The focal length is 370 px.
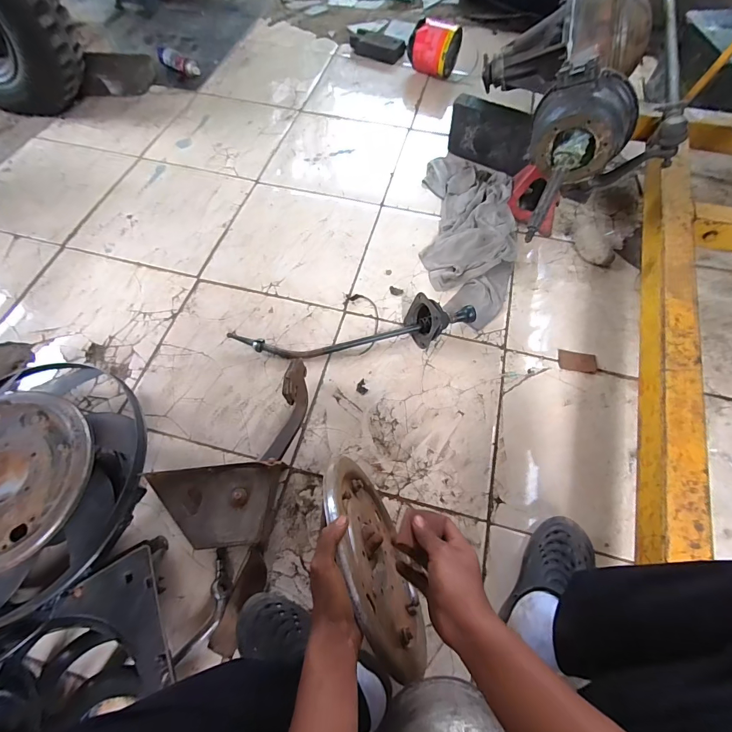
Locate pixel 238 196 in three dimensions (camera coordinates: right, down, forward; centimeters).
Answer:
(-36.0, -47.8, 104.2)

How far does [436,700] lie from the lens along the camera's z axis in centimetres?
51.8

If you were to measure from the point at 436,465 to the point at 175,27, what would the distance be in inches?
68.14

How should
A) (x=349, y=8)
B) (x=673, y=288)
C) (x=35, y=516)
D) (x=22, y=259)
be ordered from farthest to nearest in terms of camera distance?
(x=349, y=8)
(x=22, y=259)
(x=673, y=288)
(x=35, y=516)

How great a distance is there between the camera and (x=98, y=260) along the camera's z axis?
0.925 meters

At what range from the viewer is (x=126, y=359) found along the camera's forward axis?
0.834 m

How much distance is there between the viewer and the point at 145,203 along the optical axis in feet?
3.290

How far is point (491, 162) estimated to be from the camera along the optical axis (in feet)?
3.558

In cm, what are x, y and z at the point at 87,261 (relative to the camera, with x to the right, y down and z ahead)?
(-69.7, -26.2, 92.3)

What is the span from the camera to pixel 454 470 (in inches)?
29.13

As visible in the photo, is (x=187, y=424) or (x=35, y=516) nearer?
(x=35, y=516)

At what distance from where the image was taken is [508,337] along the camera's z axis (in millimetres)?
886

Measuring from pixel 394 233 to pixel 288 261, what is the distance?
0.982 feet

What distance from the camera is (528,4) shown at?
4.497ft

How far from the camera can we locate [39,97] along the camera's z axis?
1054mm

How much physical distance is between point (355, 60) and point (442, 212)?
73.8cm

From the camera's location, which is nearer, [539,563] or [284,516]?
[539,563]

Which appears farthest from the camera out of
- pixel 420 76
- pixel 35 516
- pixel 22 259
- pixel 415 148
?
pixel 420 76

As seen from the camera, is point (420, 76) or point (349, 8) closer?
point (420, 76)

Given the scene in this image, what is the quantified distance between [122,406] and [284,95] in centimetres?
111.0

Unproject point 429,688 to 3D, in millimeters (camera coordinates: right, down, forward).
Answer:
(97, 489, 560)

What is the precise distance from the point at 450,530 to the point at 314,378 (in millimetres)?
466

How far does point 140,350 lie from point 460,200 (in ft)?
2.988
